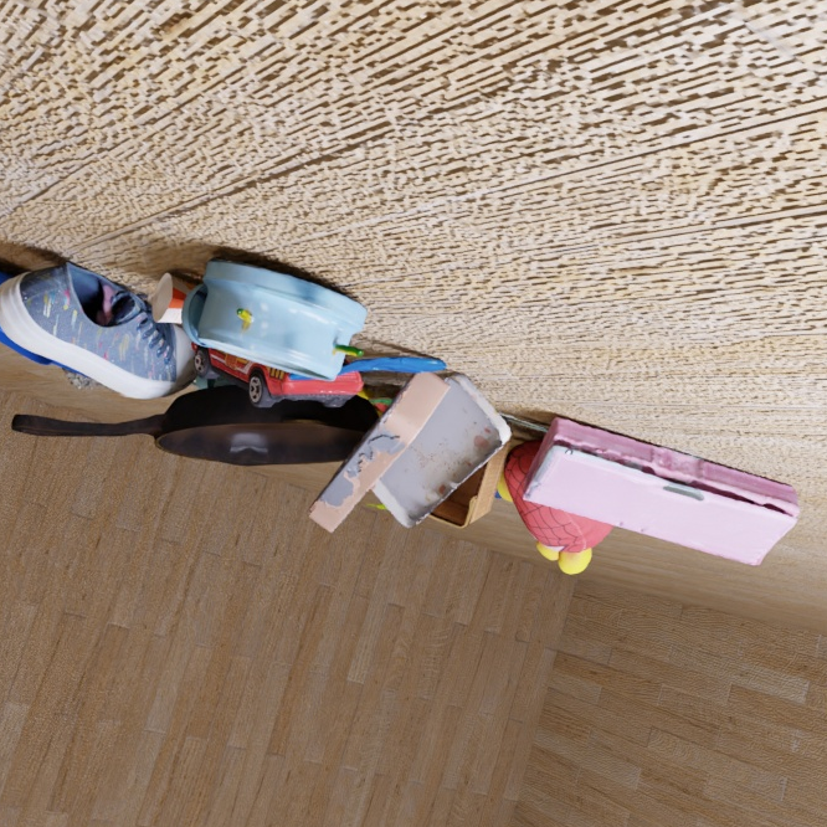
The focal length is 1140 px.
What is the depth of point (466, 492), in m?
1.43
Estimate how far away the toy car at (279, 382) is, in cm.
97.6
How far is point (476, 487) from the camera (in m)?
1.08
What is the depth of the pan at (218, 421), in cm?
109.7
